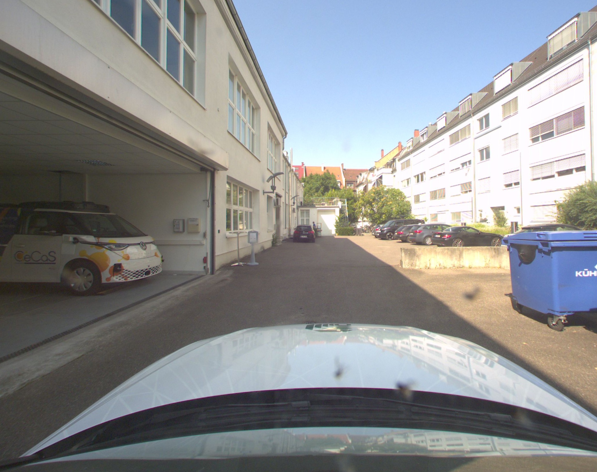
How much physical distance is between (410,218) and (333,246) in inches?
1010

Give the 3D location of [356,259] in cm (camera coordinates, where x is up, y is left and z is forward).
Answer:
(-94, -245, 1140)

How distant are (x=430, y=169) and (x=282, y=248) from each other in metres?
29.3

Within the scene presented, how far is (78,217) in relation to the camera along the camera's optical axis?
6642 mm

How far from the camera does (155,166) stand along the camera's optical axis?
8061 millimetres

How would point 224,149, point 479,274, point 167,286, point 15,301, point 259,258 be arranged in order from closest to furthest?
1. point 15,301
2. point 479,274
3. point 167,286
4. point 224,149
5. point 259,258

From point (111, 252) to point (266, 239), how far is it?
9896mm

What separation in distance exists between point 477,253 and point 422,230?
1029 cm

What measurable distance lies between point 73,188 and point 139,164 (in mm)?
2925

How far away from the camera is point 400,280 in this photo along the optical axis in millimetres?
7117

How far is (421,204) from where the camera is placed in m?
39.8

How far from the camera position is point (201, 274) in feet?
28.6

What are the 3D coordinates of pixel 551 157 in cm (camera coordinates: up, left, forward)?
(557, -1838, 1817)

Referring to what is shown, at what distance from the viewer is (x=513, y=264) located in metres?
4.15

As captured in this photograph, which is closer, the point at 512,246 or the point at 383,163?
the point at 512,246

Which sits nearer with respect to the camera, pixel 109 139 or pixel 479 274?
pixel 109 139

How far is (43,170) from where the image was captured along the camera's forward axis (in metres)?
8.92

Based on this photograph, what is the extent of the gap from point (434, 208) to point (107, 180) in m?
36.0

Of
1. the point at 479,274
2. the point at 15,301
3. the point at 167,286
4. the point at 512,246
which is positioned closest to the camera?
the point at 512,246

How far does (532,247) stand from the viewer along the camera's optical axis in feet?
12.1

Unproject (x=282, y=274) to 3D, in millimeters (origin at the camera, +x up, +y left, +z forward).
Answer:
(-1075, 413, 8197)

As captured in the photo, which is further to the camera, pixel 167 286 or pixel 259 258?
pixel 259 258

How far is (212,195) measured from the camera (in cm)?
887
